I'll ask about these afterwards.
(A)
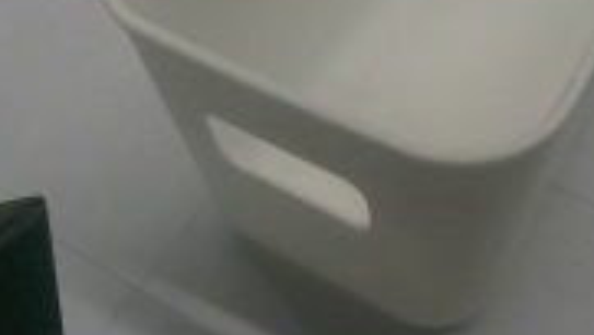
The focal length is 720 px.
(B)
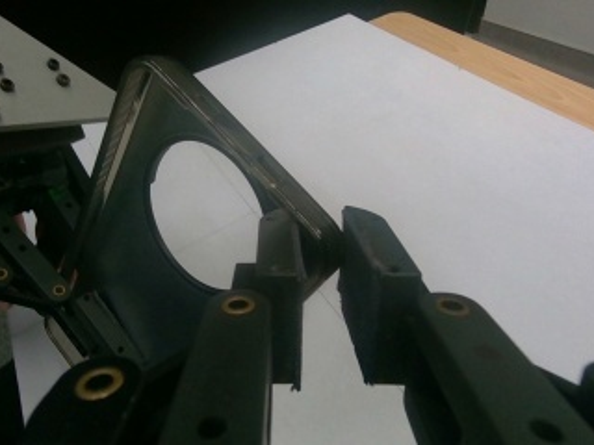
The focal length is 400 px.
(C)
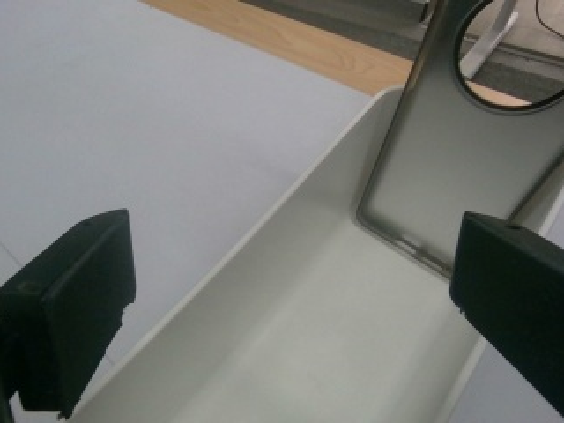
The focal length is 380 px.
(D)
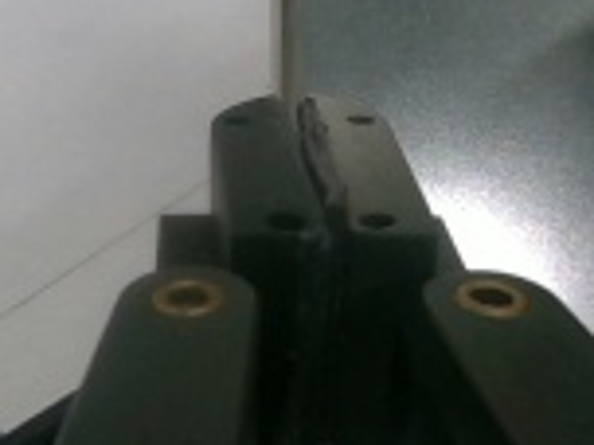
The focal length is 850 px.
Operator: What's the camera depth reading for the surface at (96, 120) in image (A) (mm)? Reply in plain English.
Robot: That's 255 millimeters.
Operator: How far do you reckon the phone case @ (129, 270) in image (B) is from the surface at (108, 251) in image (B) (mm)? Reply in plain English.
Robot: Roughly 11 millimeters in a straight line.
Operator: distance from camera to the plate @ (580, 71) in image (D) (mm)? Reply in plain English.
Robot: Depth: 122 millimeters.
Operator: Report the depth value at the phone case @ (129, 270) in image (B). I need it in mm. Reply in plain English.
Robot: Roughly 153 millimeters from the viewpoint.
